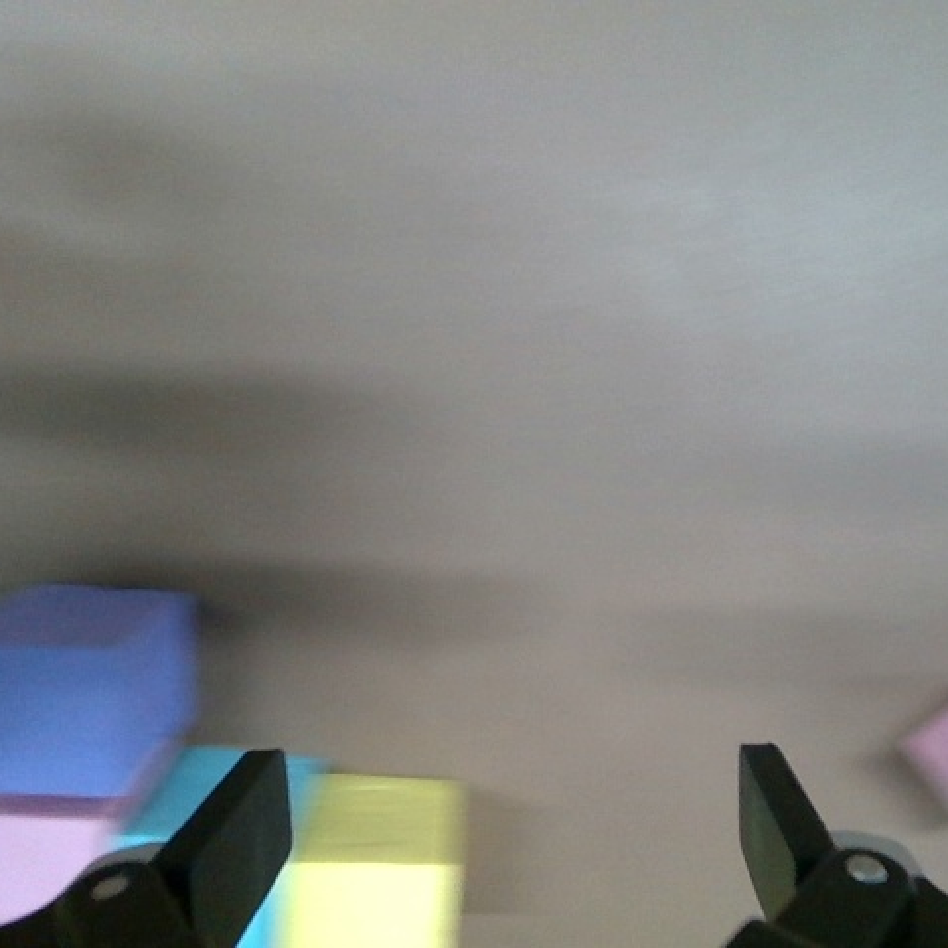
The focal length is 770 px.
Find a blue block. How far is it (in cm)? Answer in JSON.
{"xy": [64, 682], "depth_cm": 26.5}
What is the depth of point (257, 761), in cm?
14.1
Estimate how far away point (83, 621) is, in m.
0.285
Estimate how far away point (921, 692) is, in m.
0.365
